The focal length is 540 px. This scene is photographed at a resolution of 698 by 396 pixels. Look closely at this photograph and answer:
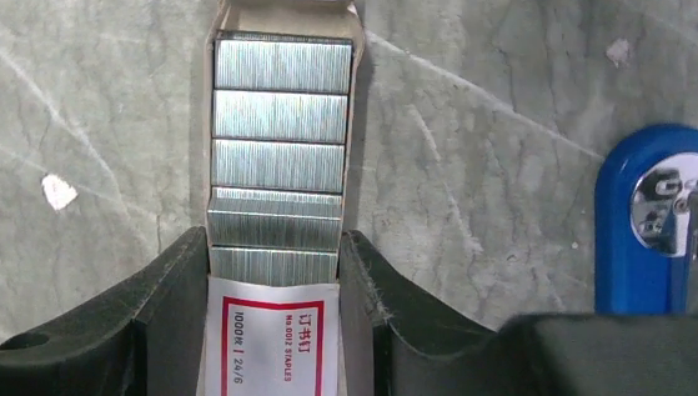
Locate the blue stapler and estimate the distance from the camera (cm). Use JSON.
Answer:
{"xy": [651, 210], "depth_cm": 15.3}

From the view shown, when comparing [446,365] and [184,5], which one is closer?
[446,365]

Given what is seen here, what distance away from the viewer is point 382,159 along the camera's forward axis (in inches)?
6.03

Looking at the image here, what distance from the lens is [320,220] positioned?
144 millimetres

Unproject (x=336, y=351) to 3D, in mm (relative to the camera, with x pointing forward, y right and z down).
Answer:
(146, -4, 41)

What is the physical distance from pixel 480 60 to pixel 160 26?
0.087m

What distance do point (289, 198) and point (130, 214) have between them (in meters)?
0.046

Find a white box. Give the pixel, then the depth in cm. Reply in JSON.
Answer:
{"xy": [272, 385], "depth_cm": 14.5}

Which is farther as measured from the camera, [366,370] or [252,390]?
[252,390]

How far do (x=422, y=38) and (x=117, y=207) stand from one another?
97 mm

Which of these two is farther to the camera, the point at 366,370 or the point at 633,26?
the point at 633,26

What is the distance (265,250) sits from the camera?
14.1cm

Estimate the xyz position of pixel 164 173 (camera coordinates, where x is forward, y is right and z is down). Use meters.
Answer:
(0.147, -0.052, -0.007)

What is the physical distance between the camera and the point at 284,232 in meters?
0.143

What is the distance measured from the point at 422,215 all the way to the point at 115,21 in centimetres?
10.0

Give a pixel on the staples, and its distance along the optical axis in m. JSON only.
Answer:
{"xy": [280, 148], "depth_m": 0.141}

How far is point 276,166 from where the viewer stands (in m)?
0.142

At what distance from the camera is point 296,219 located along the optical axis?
143 mm

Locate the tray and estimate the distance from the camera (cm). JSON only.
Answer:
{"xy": [282, 14], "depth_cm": 13.7}

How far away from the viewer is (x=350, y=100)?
14.1 cm

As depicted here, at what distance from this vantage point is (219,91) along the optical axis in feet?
0.455
